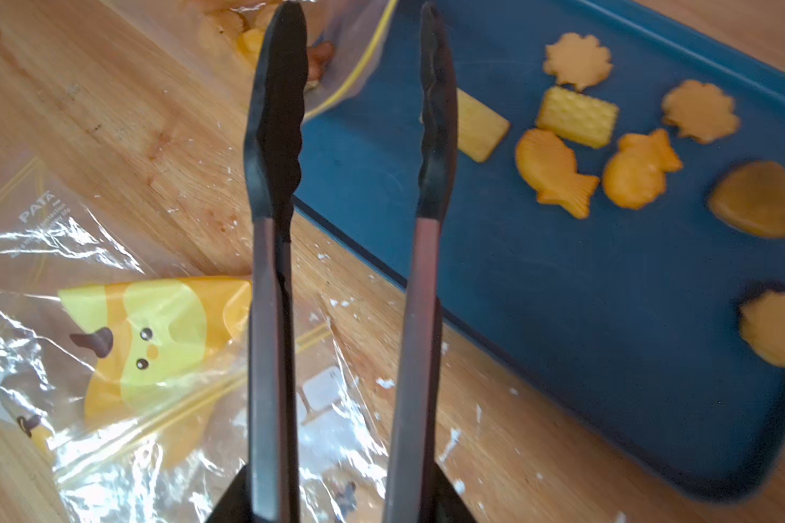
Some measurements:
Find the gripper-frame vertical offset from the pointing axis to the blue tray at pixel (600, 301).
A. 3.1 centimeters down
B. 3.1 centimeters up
A
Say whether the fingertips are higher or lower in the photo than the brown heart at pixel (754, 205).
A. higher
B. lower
B
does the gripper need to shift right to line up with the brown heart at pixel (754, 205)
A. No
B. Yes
B
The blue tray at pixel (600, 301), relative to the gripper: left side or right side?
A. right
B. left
A
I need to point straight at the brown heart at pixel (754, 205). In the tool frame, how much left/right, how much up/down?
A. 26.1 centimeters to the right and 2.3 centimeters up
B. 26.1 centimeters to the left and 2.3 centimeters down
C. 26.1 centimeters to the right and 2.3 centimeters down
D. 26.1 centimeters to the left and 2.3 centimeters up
A
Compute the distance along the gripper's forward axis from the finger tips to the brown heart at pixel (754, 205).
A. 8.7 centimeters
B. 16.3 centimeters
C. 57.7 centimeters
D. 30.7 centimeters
B
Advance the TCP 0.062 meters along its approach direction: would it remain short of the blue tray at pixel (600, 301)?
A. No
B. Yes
B
